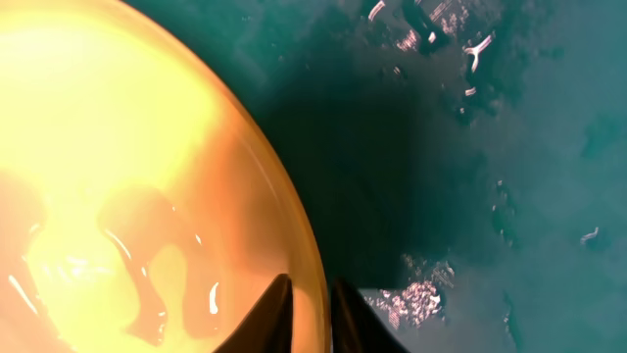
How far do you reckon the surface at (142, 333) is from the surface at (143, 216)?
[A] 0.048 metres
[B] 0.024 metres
A
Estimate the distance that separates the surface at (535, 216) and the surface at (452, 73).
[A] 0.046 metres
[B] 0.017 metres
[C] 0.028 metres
A
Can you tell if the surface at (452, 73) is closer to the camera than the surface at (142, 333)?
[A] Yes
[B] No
A
